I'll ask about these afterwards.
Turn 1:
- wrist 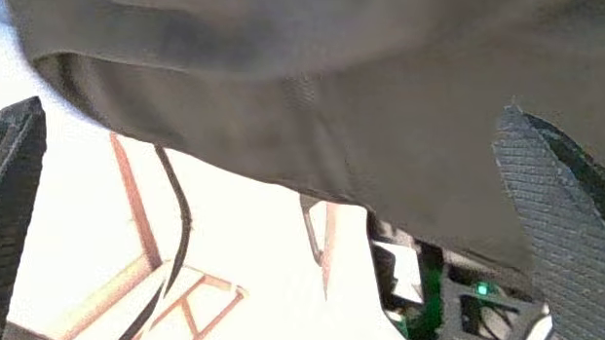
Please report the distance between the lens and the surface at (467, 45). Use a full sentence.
Relative to the camera, the surface at (467, 45) sits at a depth of 0.260 m.
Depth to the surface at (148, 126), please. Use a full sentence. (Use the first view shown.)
The camera is separated from the surface at (148, 126) by 0.450 m.
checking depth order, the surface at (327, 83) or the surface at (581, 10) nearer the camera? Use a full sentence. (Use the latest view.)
Of the surface at (327, 83) and the surface at (581, 10), the lower depth value goes to the surface at (581, 10).
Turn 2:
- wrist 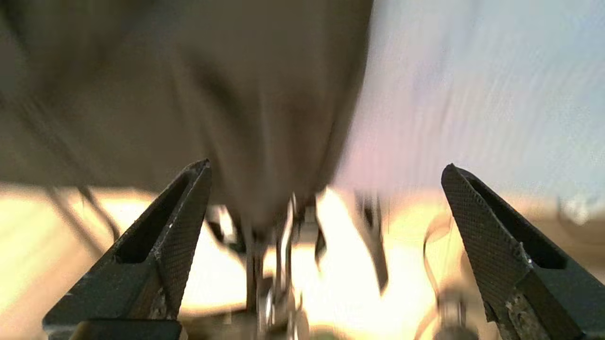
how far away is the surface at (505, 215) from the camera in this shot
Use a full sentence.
The surface at (505, 215) appears at a camera distance of 0.081 m.
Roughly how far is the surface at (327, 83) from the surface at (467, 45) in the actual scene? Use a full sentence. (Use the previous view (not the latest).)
distance from the surface at (327, 83) to the surface at (467, 45) is roughly 0.082 m
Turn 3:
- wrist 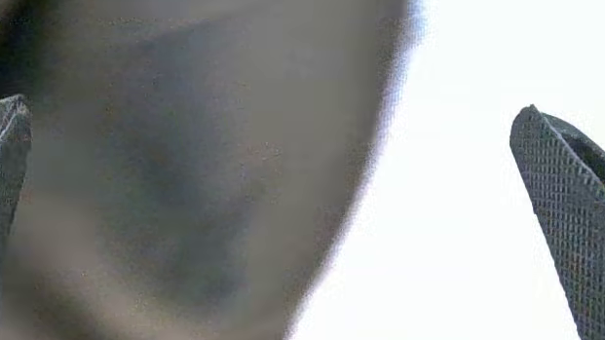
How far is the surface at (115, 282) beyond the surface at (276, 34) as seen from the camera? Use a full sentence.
The extra depth of the surface at (115, 282) over the surface at (276, 34) is 0.032 m.
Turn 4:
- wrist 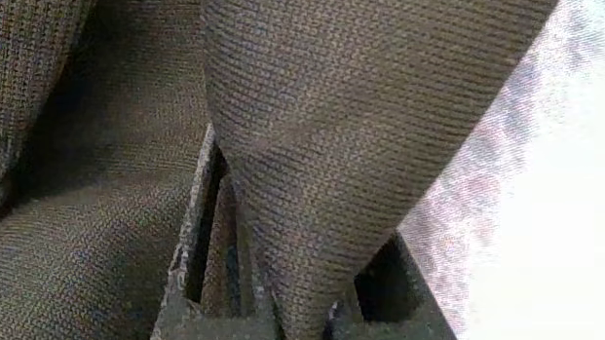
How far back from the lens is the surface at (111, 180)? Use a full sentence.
Measured from the camera, the surface at (111, 180) is 0.122 m away.
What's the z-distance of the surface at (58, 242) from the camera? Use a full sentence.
The z-distance from the camera to the surface at (58, 242) is 0.116 m.
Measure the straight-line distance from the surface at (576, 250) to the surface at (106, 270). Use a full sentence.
The Euclidean distance from the surface at (576, 250) to the surface at (106, 270) measures 0.088 m.
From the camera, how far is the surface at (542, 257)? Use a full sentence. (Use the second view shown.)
Relative to the camera, the surface at (542, 257) sits at a depth of 0.072 m.
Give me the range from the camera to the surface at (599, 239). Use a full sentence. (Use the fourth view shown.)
The distance between the lens and the surface at (599, 239) is 0.124 m.
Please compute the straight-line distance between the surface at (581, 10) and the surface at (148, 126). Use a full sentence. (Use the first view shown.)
A string stretched from the surface at (581, 10) to the surface at (148, 126) would measure 0.311 m.
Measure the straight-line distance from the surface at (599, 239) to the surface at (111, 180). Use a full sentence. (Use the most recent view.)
The Euclidean distance from the surface at (599, 239) to the surface at (111, 180) measures 0.093 m.
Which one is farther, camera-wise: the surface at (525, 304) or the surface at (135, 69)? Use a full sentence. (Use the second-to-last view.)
Between the surface at (525, 304) and the surface at (135, 69), the object deeper in the scene is the surface at (525, 304).
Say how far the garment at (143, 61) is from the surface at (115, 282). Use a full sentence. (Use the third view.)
The straight-line distance between the garment at (143, 61) and the surface at (115, 282) is 0.073 m.
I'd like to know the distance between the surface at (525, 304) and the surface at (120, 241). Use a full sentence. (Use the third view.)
The straight-line distance between the surface at (525, 304) and the surface at (120, 241) is 0.121 m.
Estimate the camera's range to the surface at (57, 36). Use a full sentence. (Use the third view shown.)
The surface at (57, 36) appears at a camera distance of 0.167 m.
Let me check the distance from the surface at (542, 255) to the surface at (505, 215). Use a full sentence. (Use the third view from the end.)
The distance separating the surface at (542, 255) and the surface at (505, 215) is roughly 0.013 m.
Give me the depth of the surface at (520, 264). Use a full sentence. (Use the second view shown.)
Relative to the camera, the surface at (520, 264) sits at a depth of 0.069 m.
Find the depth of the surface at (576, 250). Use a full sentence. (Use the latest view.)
Along the camera's viewing axis, the surface at (576, 250) is 0.126 m out.
